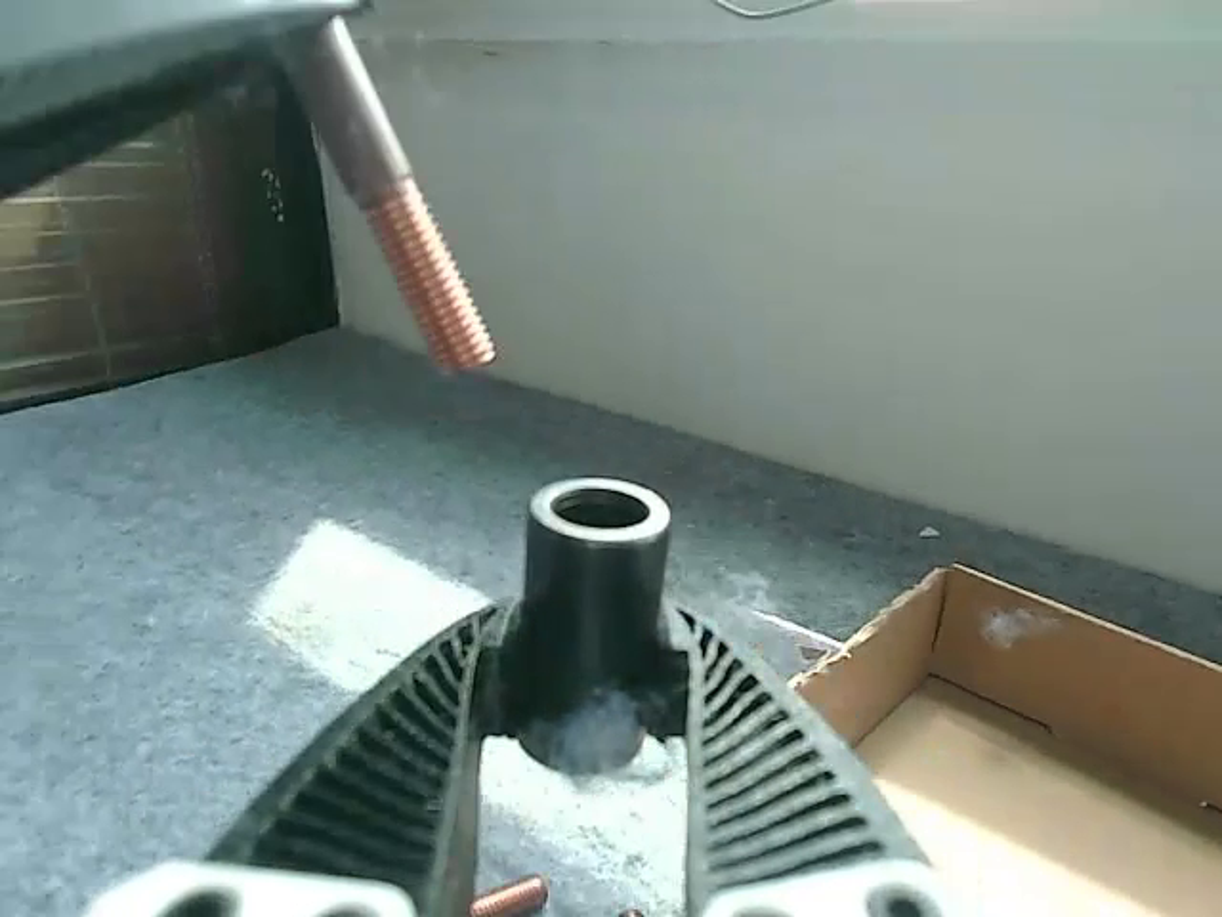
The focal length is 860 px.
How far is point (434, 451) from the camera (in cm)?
55.0
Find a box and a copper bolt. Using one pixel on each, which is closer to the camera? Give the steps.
Box: pixel (1041, 744), depth ~ 31.9 cm
Copper bolt: pixel (430, 281), depth ~ 12.9 cm
Compare the depths: 12.9 < 31.9
Closer to the camera: copper bolt
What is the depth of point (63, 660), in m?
0.353
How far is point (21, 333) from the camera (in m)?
0.600
